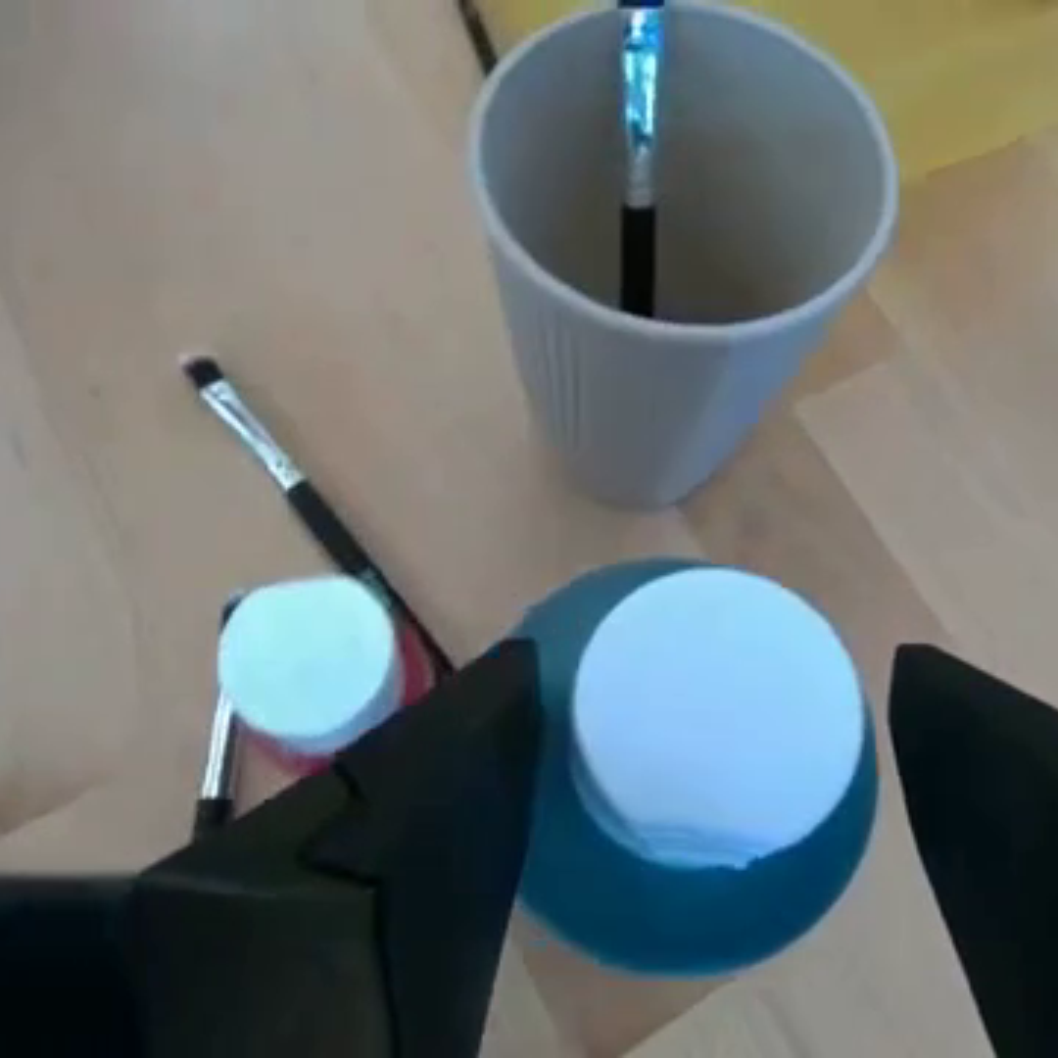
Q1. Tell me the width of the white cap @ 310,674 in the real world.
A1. To fit around the white cap @ 310,674, the fingers should spread 2.7 centimetres.

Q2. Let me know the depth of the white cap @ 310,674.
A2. Looking through the camera, the white cap @ 310,674 is about 14.6 centimetres away.

